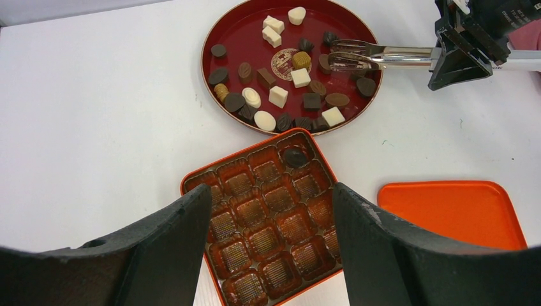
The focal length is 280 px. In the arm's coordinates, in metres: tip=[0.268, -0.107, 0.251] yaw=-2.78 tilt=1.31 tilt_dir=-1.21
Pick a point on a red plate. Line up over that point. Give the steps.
Red plate: at (235, 32)
Going straight down, the gripper lands at: (273, 238)
Gap right in the image ≈ -0.065 m
Gap up in the image ≈ 0.366 m
Image right, in the arm's axes = (cos(yaw), sin(yaw)) = (cos(-2.78), sin(-2.78)) = (-0.935, -0.354)
Image up, in the arm's axes = (-sin(yaw), cos(yaw)) = (0.354, -0.935)
Move = gap right · image right + gap up · image up = -0.065 · (-0.935, -0.354) + 0.366 · (0.354, -0.935) = (0.190, -0.319) m
New position = tip + move = (0.268, -0.107) + (0.190, -0.319) = (0.458, -0.426) m
Distance to move = √(0.190² + (-0.319)²) = 0.371 m
Lined up before the move (within 0.02 m)? 0.371 ≥ 0.02, so no
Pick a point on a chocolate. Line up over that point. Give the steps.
Chocolate: at (265, 79)
Going straight down, the gripper lands at: (273, 238)
Gap right in the image ≈ -0.009 m
Gap up in the image ≈ 0.246 m
Image right, in the arm's axes = (cos(yaw), sin(yaw)) = (cos(-2.78), sin(-2.78)) = (-0.935, -0.354)
Image up, in the arm's axes = (-sin(yaw), cos(yaw)) = (0.354, -0.935)
Move = gap right · image right + gap up · image up = -0.009 · (-0.935, -0.354) + 0.246 · (0.354, -0.935) = (0.095, -0.227) m
New position = tip + move = (0.268, -0.107) + (0.095, -0.227) = (0.363, -0.334) m
Distance to move = √(0.095² + (-0.227)²) = 0.246 m
Lined up before the move (within 0.02 m)? 0.246 ≥ 0.02, so no
